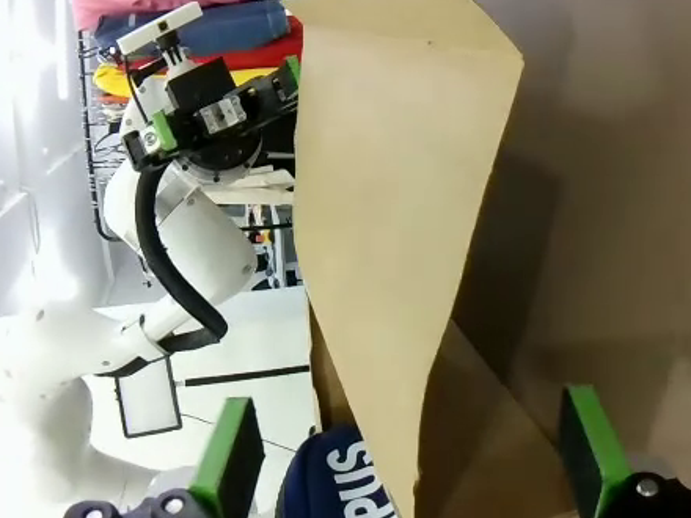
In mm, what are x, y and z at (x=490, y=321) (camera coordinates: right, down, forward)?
(79, 34, 302)

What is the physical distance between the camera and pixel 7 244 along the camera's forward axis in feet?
11.20

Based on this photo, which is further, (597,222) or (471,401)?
(471,401)

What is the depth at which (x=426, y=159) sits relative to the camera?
16.5 cm

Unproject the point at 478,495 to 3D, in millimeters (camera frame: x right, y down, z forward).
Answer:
(52, 97, 214)

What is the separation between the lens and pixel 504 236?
0.28 m

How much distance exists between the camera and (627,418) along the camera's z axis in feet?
0.62

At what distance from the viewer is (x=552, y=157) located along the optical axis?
224 mm

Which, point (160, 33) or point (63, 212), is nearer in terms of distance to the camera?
point (160, 33)

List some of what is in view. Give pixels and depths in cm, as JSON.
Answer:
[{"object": "pouch", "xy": [344, 512], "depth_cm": 36.3}]

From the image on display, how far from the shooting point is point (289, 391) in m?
1.18

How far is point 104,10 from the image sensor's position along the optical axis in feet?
5.45

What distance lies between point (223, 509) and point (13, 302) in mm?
4035

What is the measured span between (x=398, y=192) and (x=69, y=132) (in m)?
5.61

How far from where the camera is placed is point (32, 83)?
3.93 m

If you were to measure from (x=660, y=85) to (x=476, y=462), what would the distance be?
169 mm

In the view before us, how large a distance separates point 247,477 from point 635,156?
15.5 cm

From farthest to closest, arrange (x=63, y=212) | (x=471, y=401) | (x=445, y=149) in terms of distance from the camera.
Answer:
(x=63, y=212)
(x=471, y=401)
(x=445, y=149)
